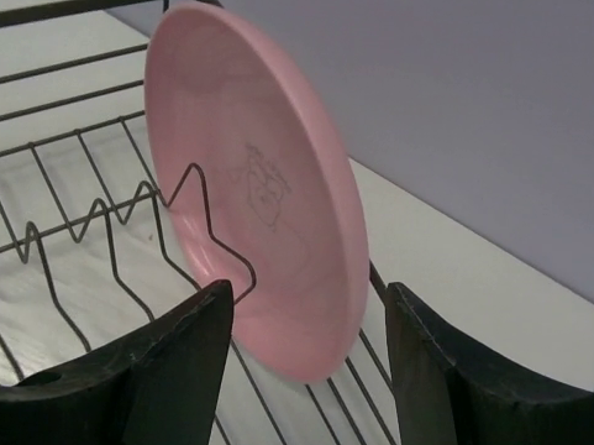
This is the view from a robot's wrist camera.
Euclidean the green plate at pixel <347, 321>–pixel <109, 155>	not in frame
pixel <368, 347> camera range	359 millimeters
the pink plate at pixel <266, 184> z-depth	241 millimeters
